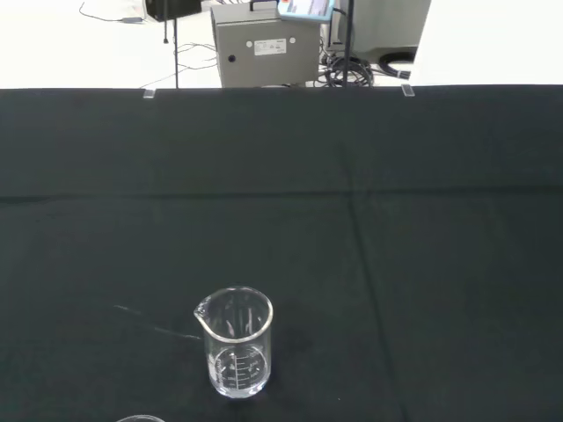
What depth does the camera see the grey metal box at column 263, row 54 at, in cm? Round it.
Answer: 202 centimetres
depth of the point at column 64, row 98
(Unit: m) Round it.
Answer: 1.01 metres
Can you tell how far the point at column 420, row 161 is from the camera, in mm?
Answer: 866 millimetres
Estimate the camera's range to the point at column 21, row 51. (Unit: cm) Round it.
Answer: 263 centimetres
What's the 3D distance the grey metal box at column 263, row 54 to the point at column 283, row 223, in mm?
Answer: 1408 millimetres
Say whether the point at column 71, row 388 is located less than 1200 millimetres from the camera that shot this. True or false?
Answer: true
